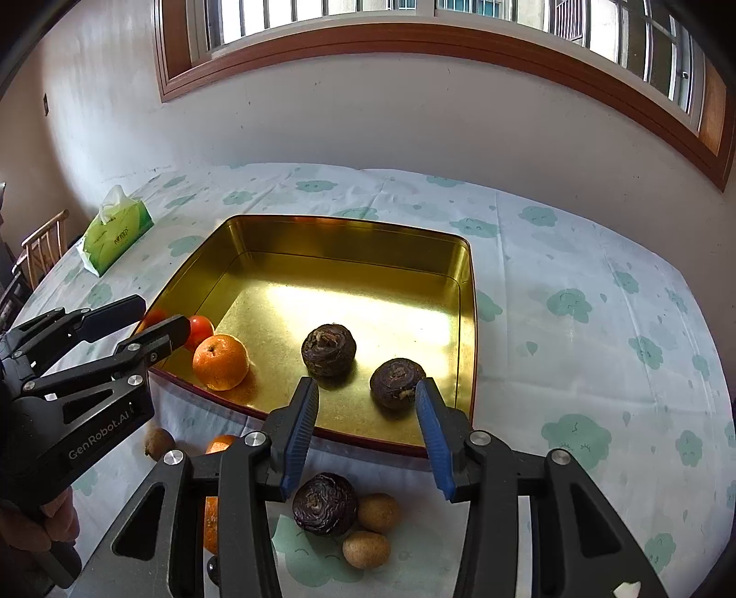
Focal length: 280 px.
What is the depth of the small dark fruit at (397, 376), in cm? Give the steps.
Actual size ≈ 3.3 cm
Opposite edges: (384, 406), (406, 359)
Apparent size = sqrt((406 - 384)^2 + (406 - 359)^2) = 52 px
Distance from the camera = focal length * actual size / apparent size = 280 * 3.3 / 52 = 17.8 cm
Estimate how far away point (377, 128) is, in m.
0.493
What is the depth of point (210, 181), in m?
0.466
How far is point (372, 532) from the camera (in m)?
0.119
